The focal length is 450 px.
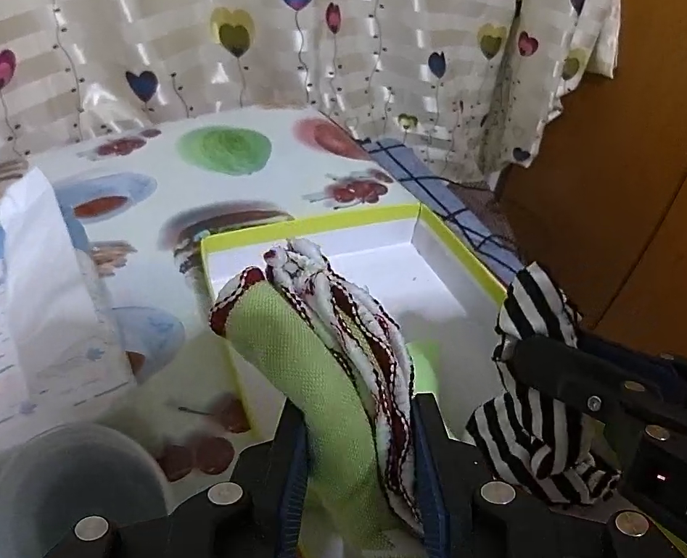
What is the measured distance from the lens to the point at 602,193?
0.808m

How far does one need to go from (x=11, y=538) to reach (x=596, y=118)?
1002mm

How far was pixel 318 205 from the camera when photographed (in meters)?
0.345

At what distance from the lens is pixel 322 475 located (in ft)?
0.349

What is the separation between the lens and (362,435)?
0.103 m

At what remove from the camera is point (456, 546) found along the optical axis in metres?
0.066

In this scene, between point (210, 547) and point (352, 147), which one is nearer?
point (210, 547)

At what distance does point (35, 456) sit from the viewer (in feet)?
0.385

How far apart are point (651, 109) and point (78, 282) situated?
0.907 meters

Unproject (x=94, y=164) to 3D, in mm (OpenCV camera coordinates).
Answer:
(-231, -108, 360)

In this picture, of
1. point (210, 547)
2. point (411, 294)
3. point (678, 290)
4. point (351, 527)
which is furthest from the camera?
point (678, 290)

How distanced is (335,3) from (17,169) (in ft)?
1.555

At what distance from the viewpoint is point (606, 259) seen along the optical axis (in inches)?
33.19

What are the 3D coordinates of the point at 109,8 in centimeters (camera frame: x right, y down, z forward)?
(-28.2, -32.5, 41.0)

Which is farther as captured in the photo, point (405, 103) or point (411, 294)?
point (405, 103)

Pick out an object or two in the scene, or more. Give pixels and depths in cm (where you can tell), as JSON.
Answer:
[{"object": "clear cup", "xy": [77, 496]}, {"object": "tissue pack", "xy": [33, 308], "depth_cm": 13.7}, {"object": "fruit-print cover", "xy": [229, 148], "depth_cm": 39.7}]

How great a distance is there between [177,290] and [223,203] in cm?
9.6

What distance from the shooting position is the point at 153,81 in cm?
49.9
